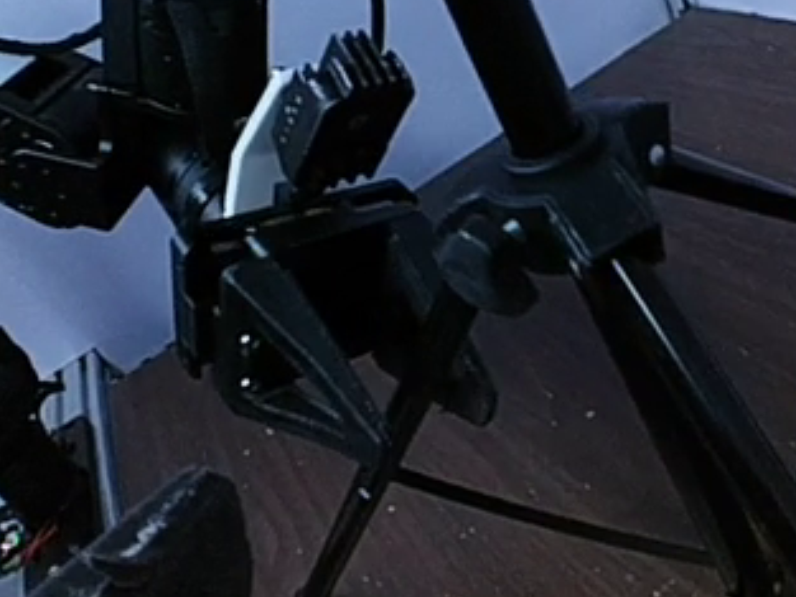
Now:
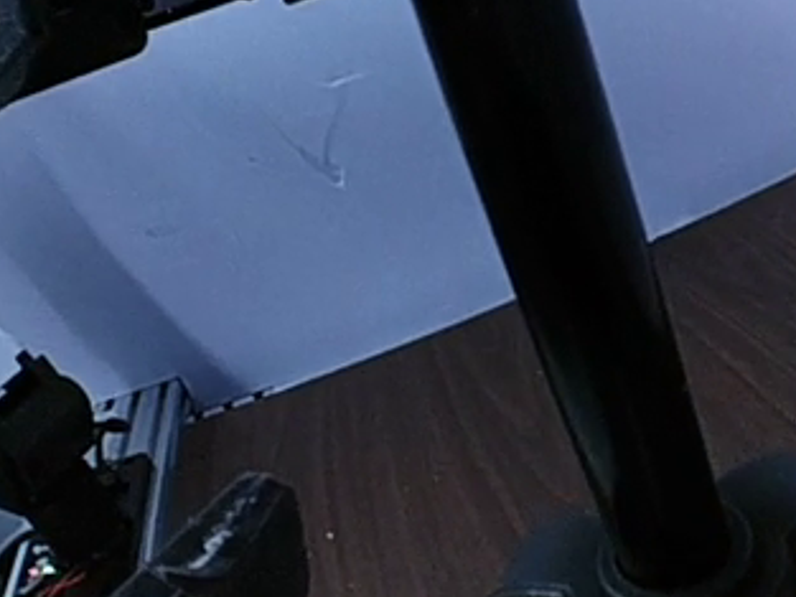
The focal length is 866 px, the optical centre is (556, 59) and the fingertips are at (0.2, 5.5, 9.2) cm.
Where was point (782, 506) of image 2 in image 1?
[609, 104]
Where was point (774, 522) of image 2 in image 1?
[611, 117]
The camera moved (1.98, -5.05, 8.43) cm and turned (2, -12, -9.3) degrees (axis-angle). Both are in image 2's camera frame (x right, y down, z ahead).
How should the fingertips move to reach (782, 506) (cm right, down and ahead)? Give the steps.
In image 1: (609, 104)
Lens distortion: too large to triangulate
Estimated depth ≈ 12.9 cm
Right of the camera ≈ 3.8 cm
Down from the camera ≈ 7.5 cm
Offset = (right, down, depth) - fingertips = (3.8, 7.5, 12.9) - (0.2, 5.5, 9.2) = (3.6, 2.0, 3.7) cm
Between the fingers? no
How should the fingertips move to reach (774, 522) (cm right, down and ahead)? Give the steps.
In image 1: (611, 117)
Lens distortion: too large to triangulate
Estimated depth ≈ 12.7 cm
Right of the camera ≈ 3.6 cm
Down from the camera ≈ 7.7 cm
Offset = (right, down, depth) - fingertips = (3.6, 7.7, 12.7) - (0.2, 5.5, 9.2) = (3.4, 2.2, 3.5) cm
Between the fingers? no
